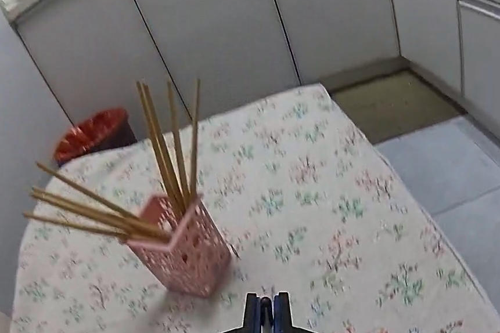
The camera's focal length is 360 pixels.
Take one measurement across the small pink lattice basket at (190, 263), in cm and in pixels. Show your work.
Real span: about 12.8 cm
Opposite edges: (146, 203), (219, 283)
Span in the image = sqrt((219 - 146)^2 + (283 - 203)^2) = 108 px
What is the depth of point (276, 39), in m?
1.083
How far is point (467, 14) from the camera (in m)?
0.698
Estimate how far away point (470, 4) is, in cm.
66.7
